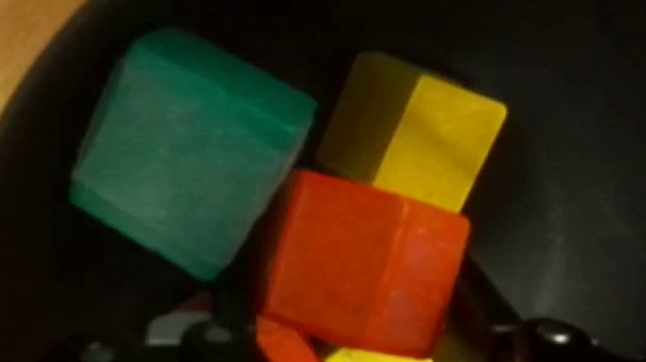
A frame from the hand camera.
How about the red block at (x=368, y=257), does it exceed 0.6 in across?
yes
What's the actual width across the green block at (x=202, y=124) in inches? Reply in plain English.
Width-wise, the green block at (x=202, y=124) comes in at 1.5 in.
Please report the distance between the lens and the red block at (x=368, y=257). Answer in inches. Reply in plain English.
The red block at (x=368, y=257) appears at a camera distance of 5.8 in.
